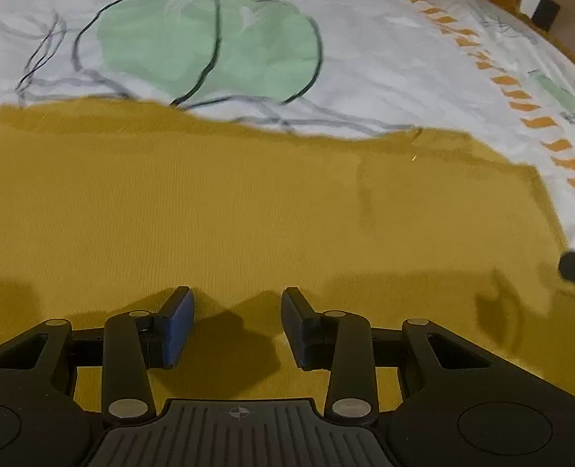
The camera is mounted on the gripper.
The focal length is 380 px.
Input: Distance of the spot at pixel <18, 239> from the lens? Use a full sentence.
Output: The photo places the spot at pixel <18, 239> at a depth of 15cm.
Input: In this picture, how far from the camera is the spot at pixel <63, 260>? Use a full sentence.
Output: As far as I can tell, the spot at pixel <63, 260> is 15cm from the camera.
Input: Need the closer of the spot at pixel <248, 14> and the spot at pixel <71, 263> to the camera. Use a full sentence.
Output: Out of the spot at pixel <248, 14> and the spot at pixel <71, 263>, closest to the camera is the spot at pixel <71, 263>.
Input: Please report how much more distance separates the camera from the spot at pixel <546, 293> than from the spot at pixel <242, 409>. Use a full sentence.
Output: The spot at pixel <546, 293> is more remote from the camera than the spot at pixel <242, 409> by 15cm.
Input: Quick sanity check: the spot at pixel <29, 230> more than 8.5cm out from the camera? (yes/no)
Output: yes
